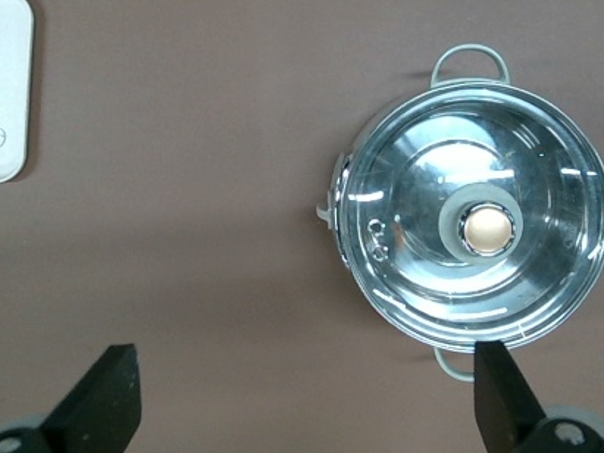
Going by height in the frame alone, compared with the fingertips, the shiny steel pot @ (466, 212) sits higher.
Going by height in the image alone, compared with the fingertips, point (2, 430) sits lower.
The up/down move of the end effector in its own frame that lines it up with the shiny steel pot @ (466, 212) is 30 mm down.
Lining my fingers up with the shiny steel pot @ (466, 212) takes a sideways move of 113 mm to the right.
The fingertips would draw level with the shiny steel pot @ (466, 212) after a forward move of 297 mm.
